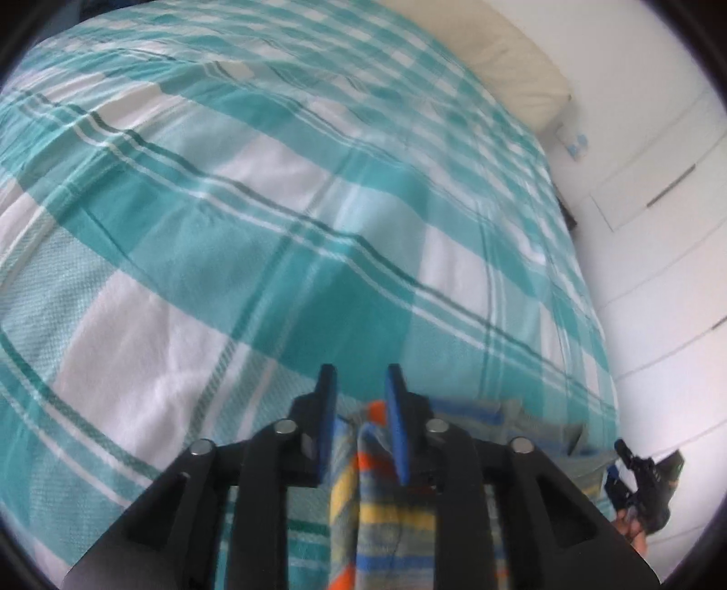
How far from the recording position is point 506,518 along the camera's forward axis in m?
0.050

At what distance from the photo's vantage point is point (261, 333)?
0.132m

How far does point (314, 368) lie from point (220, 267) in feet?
0.243

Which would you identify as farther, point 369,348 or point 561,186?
point 561,186

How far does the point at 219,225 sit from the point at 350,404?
0.127 m

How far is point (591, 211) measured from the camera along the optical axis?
1229 mm

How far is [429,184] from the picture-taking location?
0.976 feet

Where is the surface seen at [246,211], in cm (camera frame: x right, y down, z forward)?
(-7.1, -5.6, 16.2)

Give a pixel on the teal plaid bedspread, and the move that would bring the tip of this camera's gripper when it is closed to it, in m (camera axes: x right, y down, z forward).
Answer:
[282, 236], offset (-0.047, -0.073, 0.033)

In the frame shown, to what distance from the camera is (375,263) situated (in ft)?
0.620

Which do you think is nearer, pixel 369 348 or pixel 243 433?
pixel 243 433

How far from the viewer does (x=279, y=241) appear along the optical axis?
0.527ft

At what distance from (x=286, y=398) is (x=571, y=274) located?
2.084 feet

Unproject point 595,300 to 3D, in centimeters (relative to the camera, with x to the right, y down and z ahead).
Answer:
(121.3, 0.3, 106.5)

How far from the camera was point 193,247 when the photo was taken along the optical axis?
13.4 cm

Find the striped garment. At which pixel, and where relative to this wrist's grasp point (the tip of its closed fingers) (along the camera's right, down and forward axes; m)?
(364, 513), offset (0.003, 0.065, -0.027)

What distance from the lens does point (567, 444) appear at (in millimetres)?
211

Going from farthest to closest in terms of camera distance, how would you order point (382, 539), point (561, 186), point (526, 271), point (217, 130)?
point (561, 186) → point (526, 271) → point (217, 130) → point (382, 539)

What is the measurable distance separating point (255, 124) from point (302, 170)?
0.076 m
